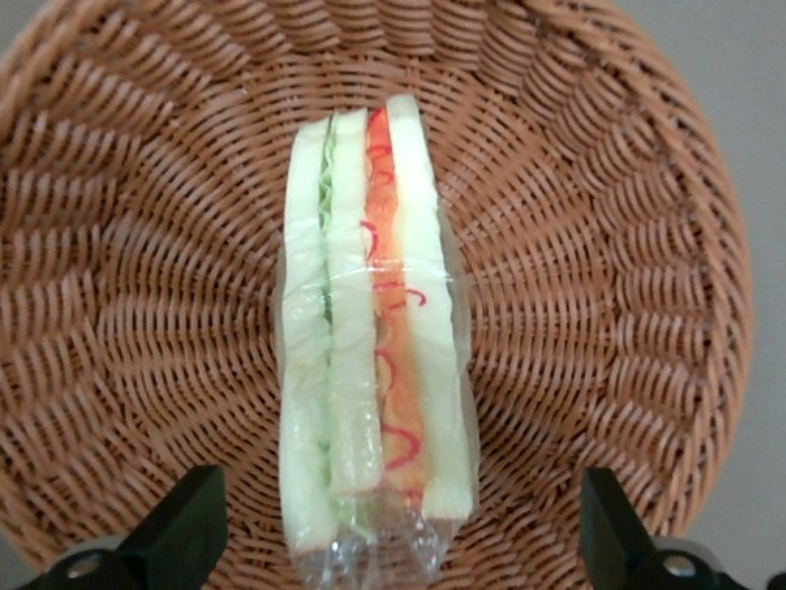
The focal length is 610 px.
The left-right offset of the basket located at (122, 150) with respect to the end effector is five inches to the left.
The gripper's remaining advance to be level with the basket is four inches.
